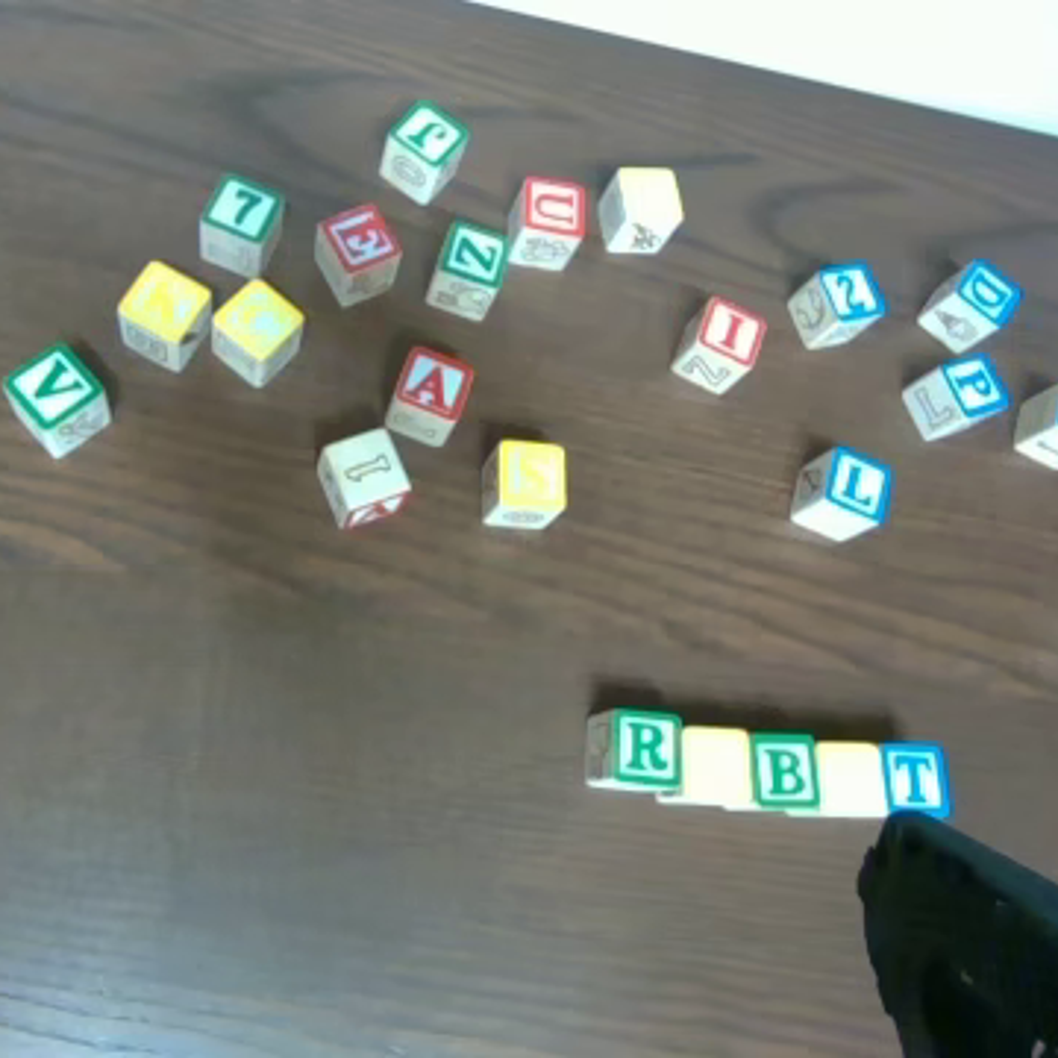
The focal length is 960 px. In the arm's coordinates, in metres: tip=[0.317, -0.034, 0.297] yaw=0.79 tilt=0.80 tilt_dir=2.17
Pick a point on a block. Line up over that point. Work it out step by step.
Block: pixel (844, 483)
Where the gripper would land: (241, 858)
Error right in the picture ≈ 0.265 m
Error up in the picture ≈ 0.165 m
Picture right, in the arm's axes = (cos(yaw), sin(yaw)) = (cos(0.79), sin(0.79)) = (0.704, 0.710)
Picture up, in the arm's axes = (-sin(yaw), cos(yaw)) = (-0.710, 0.704)
Move = error right × picture right + error up × picture up = 0.265 × (0.704, 0.710) + 0.165 × (-0.710, 0.704) = (0.069, 0.304) m
Target = tip + move = (0.317, -0.034) + (0.069, 0.304) = (0.386, 0.270) m
Distance to move = √(0.069² + 0.304²) = 0.312 m
Lined up before the move (within 0.02 m)? 0.312 ≥ 0.02, so no
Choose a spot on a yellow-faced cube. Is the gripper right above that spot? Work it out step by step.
Yellow-faced cube: pixel (257, 321)
Where the gripper would land: (241, 858)
Error right in the picture ≈ -0.007 m
Error up in the picture ≈ 0.219 m
Picture right, in the arm's axes = (cos(yaw), sin(yaw)) = (cos(0.79), sin(0.79)) = (0.704, 0.710)
Picture up, in the arm's axes = (-sin(yaw), cos(yaw)) = (-0.710, 0.704)
Move = error right × picture right + error up × picture up = -0.007 × (0.704, 0.710) + 0.219 × (-0.710, 0.704) = (-0.160, 0.149) m
Target = tip + move = (0.317, -0.034) + (-0.160, 0.149) = (0.157, 0.115) m
Distance to move = √((-0.160)² + 0.149²) = 0.219 m
Lined up (within 0.02 m)? 0.219 ≥ 0.02, so no
